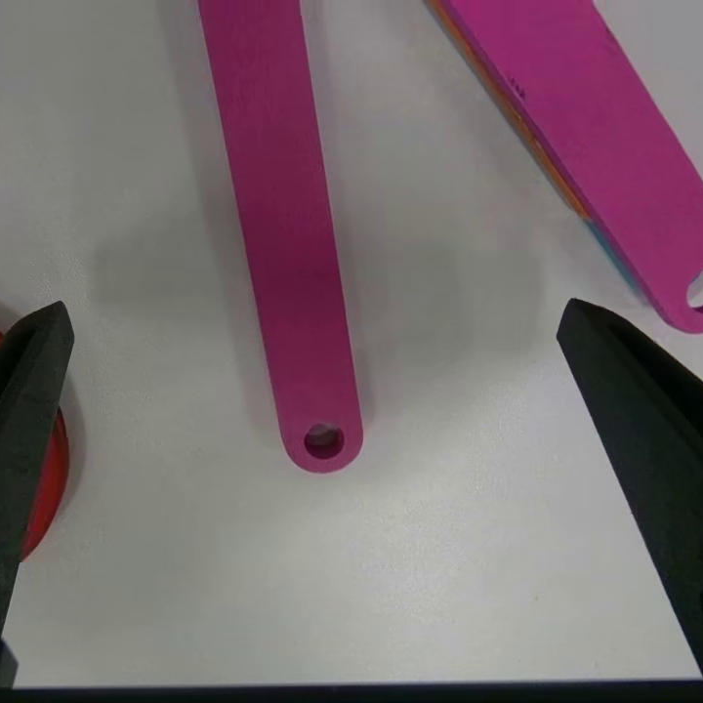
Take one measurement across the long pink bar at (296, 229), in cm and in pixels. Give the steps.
Physical size ≈ 1.8 cm
Opposite edges: (244, 239), (332, 224)
Size in pixels = sqrt((332 - 244)^2 + (239 - 224)^2) = 89 px
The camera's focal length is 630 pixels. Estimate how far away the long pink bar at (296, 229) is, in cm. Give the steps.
Distance from the camera = focal length * physical size / size in pixels = 630 * 1.8 / 89 = 12.7 cm
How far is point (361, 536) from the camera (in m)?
0.16
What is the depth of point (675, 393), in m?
0.09
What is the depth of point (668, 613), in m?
0.17
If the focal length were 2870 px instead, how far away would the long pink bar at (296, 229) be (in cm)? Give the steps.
Distance from the camera = focal length * physical size / size in pixels = 2870 * 1.8 / 89 = 58.0 cm
